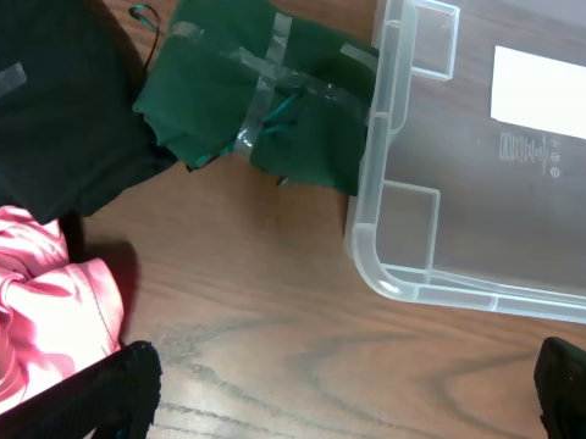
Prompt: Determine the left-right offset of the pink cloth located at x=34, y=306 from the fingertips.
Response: Left by 18.1cm

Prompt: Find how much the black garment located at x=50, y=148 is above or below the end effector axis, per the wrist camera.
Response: Up by 0.5cm

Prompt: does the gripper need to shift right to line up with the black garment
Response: No

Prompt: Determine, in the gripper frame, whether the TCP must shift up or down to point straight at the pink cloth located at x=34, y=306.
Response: Down

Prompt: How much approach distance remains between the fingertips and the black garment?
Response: 16.8cm

